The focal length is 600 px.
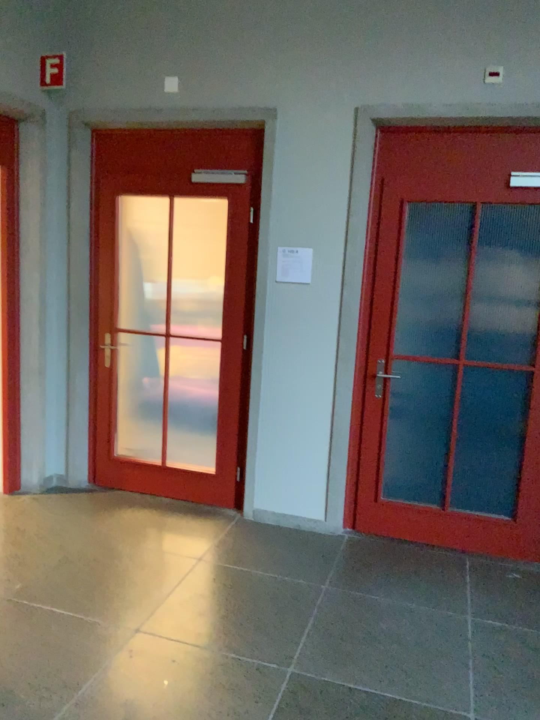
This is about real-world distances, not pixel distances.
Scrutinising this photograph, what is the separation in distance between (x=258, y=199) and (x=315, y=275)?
57cm

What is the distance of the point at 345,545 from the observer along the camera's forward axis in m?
3.42

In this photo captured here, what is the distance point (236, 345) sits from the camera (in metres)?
3.75

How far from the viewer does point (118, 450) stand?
4.12 meters

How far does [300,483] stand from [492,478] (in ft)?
3.63

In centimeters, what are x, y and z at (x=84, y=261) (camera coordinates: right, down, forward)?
(-123, -60, 399)

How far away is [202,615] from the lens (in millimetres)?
2658

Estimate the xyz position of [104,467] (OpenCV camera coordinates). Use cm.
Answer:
(-112, 78, 409)

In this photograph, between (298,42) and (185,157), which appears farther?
(185,157)

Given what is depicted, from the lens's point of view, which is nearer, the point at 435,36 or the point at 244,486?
the point at 435,36

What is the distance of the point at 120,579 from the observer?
9.52 ft

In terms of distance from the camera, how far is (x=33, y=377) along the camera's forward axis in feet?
12.9

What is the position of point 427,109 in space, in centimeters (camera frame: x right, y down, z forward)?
(85, -130, 321)

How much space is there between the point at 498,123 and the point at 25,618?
129 inches

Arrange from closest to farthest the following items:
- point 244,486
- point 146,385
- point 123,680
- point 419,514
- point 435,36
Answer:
1. point 123,680
2. point 435,36
3. point 419,514
4. point 244,486
5. point 146,385

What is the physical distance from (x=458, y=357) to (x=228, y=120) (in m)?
1.92

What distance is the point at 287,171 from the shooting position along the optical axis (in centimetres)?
346

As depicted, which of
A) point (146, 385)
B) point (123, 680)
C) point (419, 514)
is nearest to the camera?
point (123, 680)

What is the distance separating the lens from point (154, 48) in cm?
360

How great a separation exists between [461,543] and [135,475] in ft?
6.95

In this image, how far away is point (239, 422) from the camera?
12.5 feet

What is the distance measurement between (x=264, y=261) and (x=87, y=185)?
1315 mm

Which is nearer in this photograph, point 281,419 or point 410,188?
point 410,188
